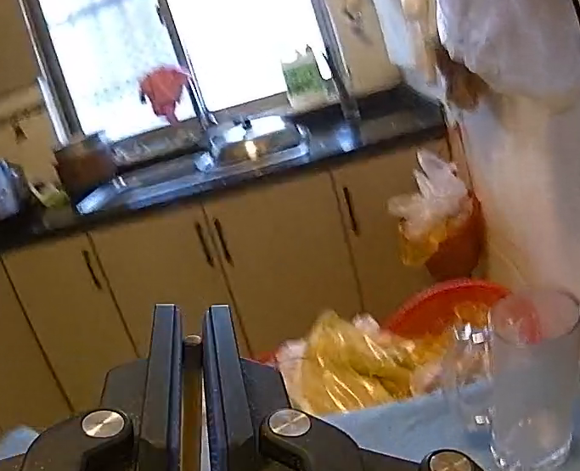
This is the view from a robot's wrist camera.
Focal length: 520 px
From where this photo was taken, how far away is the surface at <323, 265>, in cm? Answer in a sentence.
In camera coordinates, the surface at <323, 265> has a depth of 148.3 cm.
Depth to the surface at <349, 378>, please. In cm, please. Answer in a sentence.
From the lens, the surface at <349, 378> is about 79.9 cm away.
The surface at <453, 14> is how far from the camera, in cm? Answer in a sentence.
The surface at <453, 14> appears at a camera distance of 53.5 cm.
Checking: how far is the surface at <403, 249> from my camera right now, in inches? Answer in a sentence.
The surface at <403, 249> appears at a camera distance of 49.4 in.
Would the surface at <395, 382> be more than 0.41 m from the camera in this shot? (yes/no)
yes
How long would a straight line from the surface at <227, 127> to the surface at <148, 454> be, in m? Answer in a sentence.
The distance separating the surface at <227, 127> and the surface at <148, 454> is roughly 1.828 m.
